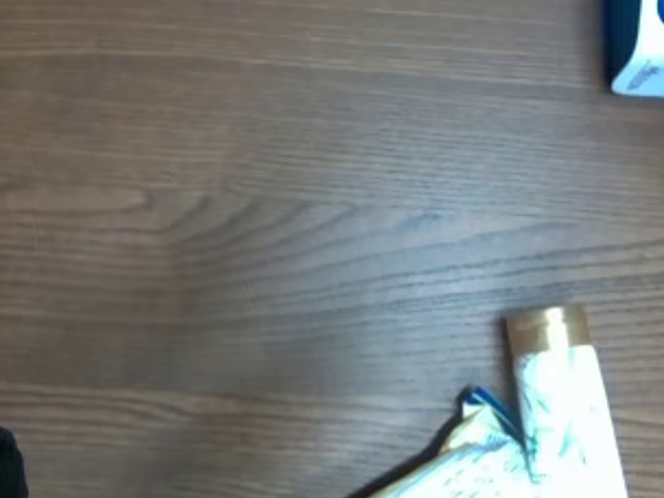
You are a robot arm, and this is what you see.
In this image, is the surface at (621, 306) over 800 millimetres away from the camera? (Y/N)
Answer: N
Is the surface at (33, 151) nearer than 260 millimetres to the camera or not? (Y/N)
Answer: N
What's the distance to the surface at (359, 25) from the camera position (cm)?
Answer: about 46.9 centimetres
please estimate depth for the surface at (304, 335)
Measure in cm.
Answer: about 45.1 centimetres
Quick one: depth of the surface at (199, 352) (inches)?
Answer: about 17.7 inches
